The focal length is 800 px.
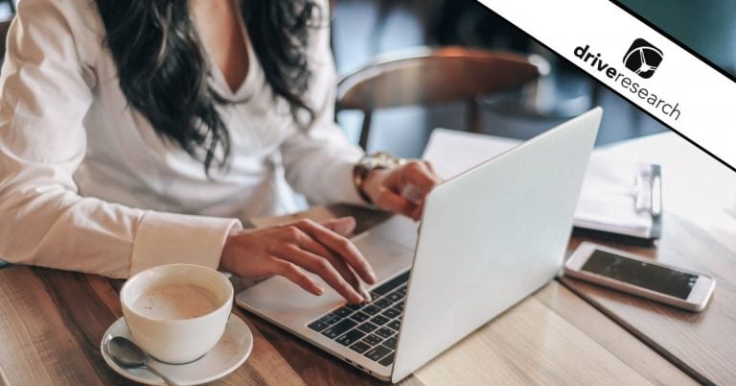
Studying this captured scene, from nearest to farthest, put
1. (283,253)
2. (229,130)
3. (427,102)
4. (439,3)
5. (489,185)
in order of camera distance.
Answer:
(489,185) → (283,253) → (229,130) → (427,102) → (439,3)

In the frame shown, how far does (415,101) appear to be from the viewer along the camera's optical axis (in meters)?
1.90

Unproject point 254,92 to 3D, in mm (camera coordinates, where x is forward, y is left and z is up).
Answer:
(1391, 197, 174)

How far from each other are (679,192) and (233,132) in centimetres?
77

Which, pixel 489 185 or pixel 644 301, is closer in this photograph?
pixel 489 185

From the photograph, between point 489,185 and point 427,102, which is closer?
point 489,185

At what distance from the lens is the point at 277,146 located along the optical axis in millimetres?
1506

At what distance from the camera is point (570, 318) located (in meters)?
1.03

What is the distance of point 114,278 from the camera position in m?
1.05

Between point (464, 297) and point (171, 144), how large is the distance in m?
0.63

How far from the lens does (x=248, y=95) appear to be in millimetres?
1382

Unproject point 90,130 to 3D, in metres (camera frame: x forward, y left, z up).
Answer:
(1.31, 0.45, 0.10)

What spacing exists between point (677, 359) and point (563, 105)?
275 cm

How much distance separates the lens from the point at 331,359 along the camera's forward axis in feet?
3.00

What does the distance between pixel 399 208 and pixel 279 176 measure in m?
0.41

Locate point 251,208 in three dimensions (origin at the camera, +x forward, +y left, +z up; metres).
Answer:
(1.53, 0.22, -0.03)

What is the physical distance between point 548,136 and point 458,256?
178mm

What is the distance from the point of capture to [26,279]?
40.8 inches

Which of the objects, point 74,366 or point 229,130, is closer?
point 74,366

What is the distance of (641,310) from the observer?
1.05 meters

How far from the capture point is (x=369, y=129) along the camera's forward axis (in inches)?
77.8

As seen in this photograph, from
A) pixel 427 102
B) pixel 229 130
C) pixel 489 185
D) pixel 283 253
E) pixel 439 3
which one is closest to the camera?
pixel 489 185

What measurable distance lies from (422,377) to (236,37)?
0.75 m
